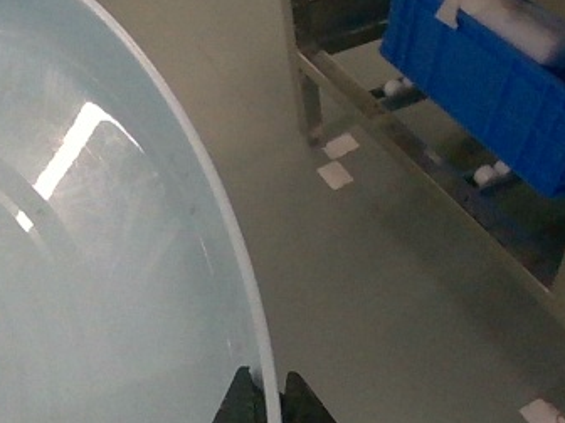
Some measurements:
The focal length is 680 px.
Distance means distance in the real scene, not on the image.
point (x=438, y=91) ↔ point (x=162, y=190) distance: 1.07 metres.
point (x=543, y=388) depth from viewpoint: 1.12 metres.
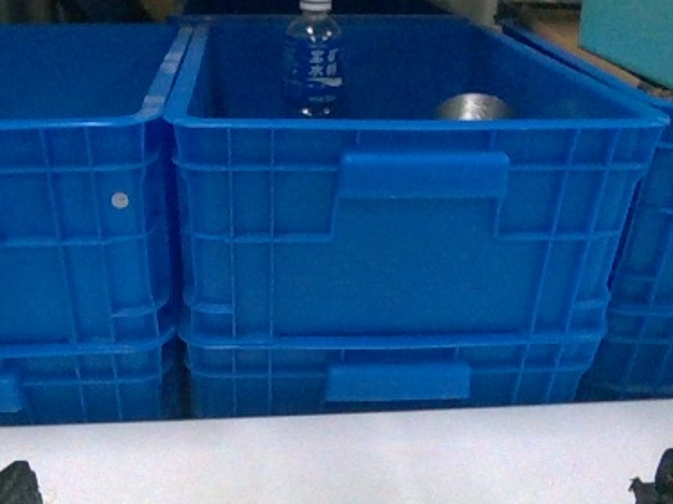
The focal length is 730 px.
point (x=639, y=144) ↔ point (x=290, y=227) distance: 0.23 metres.
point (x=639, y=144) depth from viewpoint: 0.49 metres.
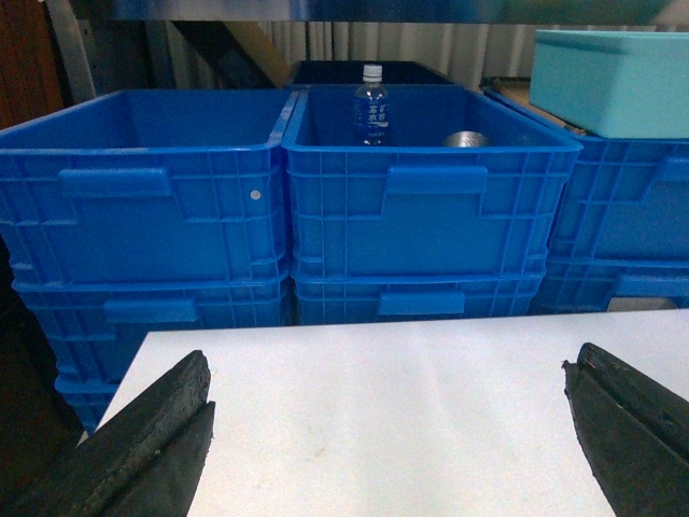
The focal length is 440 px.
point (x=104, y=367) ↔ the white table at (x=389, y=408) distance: 0.39 metres.
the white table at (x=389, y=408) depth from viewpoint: 0.42 metres.
